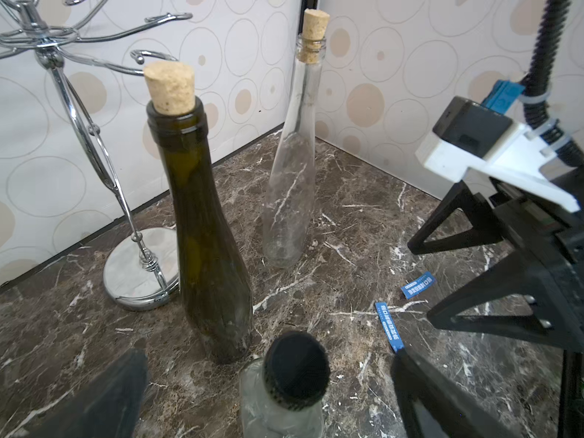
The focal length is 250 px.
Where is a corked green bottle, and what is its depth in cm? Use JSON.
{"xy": [216, 294], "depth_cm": 21.6}
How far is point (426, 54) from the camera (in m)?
0.524
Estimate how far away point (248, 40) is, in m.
0.560
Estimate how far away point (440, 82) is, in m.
0.531
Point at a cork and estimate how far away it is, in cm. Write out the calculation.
Position in the image: (169, 77)
Endpoints: (148, 88), (194, 86)
Span in pixels = √((194 − 148)² + (88 − 86)²) = 46 px
Real span ≈ 2.0 cm
Distance = focal length × real span ÷ span in pixels = 250 × 2.0 ÷ 46 = 10.9 cm
